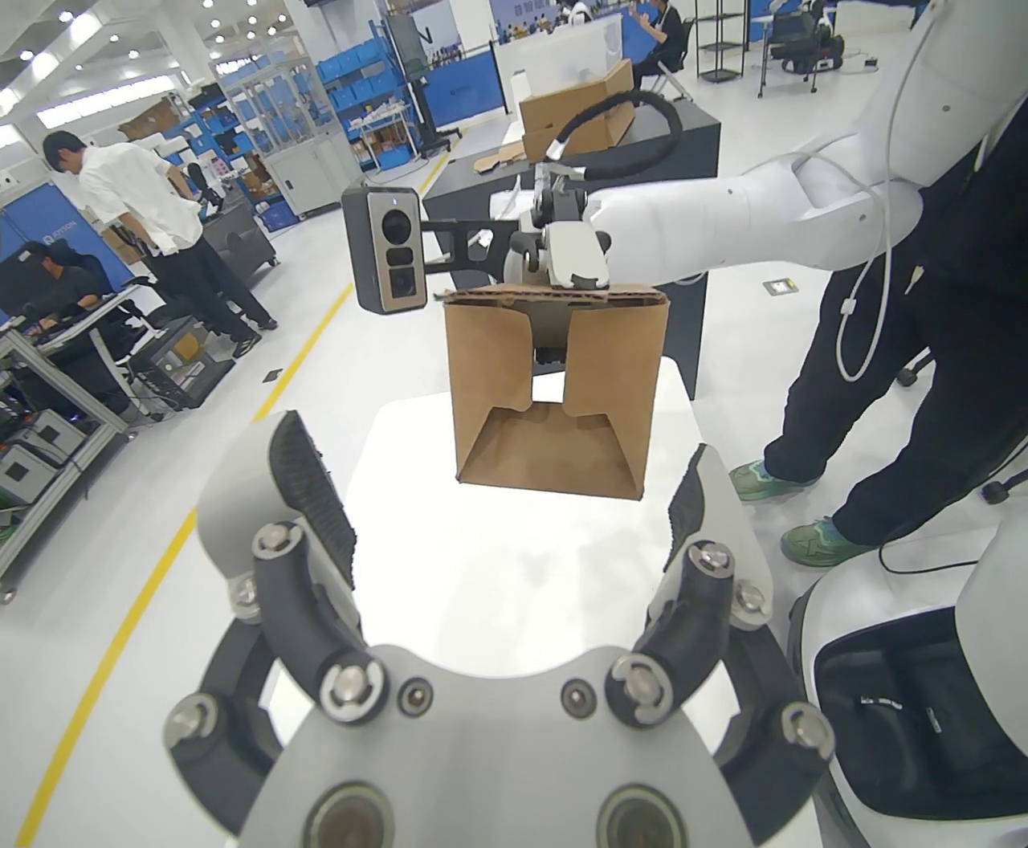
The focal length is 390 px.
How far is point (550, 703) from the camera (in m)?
0.057
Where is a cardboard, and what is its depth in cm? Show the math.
Position in the image: (587, 442)
Edges: (450, 389), (654, 393)
Apparent size = sqrt((654 - 450)^2 + (393 - 389)^2) = 204 px
True size ≈ 7.6 cm
Depth = focal length * true size / apparent size = 390 * 7.6 / 204 = 14.5 cm
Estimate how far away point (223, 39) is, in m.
4.673
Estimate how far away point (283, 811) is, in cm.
4.5
